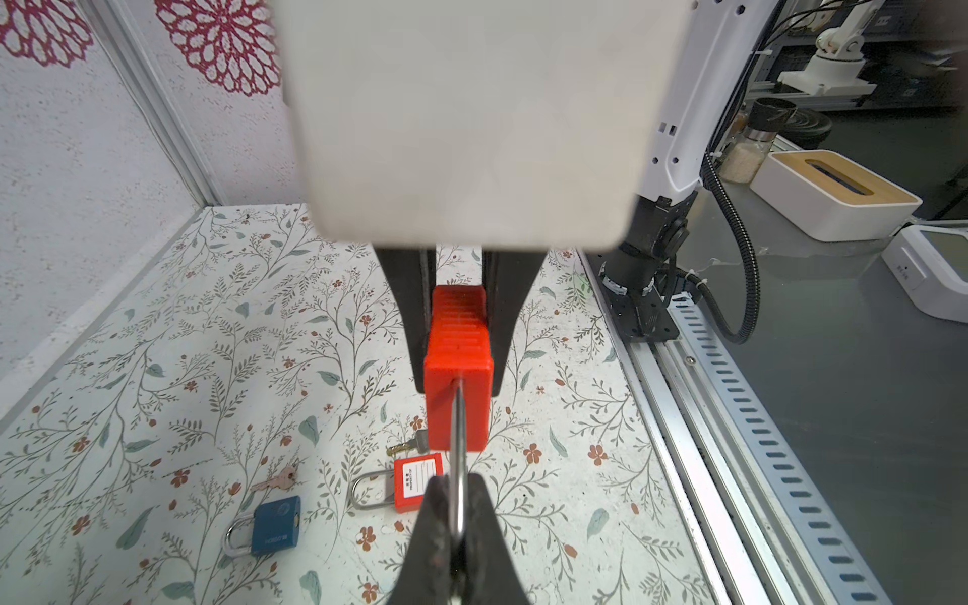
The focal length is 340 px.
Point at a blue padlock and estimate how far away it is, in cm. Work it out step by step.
Pixel: (274, 520)
Opposite edges: (223, 538), (299, 520)
Apparent size = sqrt((299 - 223)^2 + (538 - 520)^2) = 78 px
Real size ≈ 7.3 cm
Distance = focal length * real size / apparent size = 340 * 7.3 / 78 = 31.8 cm
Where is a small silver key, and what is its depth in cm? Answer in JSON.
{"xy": [418, 444], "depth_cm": 34.7}
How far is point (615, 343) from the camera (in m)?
0.43
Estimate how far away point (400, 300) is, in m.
0.11
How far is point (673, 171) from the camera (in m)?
0.33
